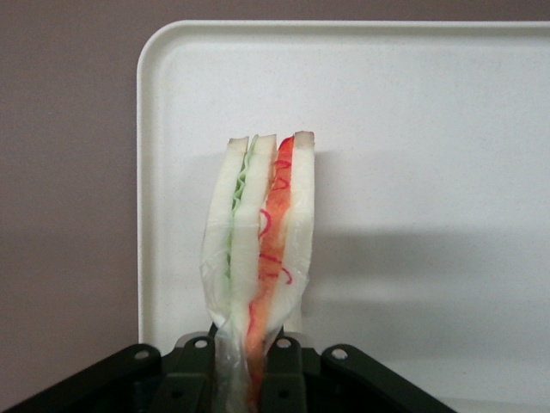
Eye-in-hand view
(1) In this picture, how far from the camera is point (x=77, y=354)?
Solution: 255 millimetres
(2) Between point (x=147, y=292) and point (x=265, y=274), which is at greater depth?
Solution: Point (x=147, y=292)
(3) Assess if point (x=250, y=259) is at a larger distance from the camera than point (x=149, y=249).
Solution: No
